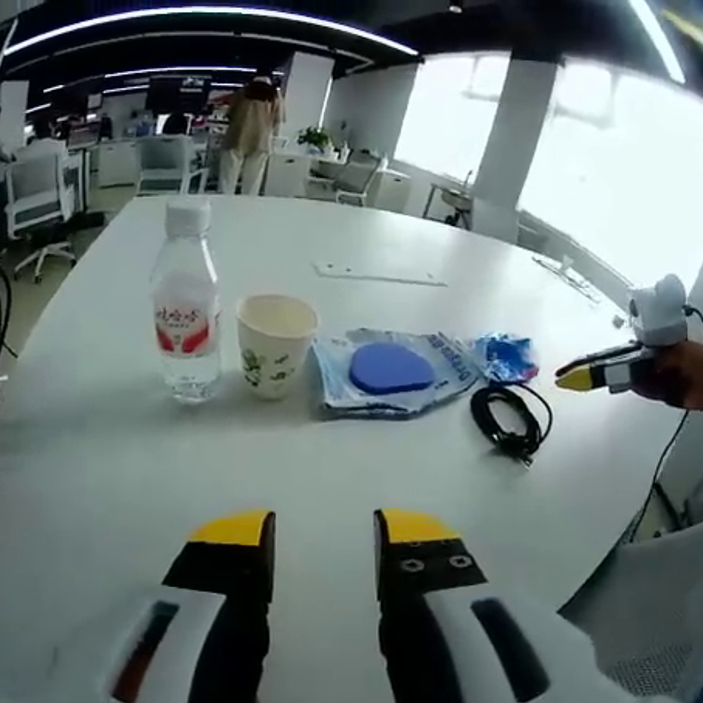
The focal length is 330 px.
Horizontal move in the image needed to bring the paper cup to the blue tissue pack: right.
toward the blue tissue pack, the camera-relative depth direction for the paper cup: farther
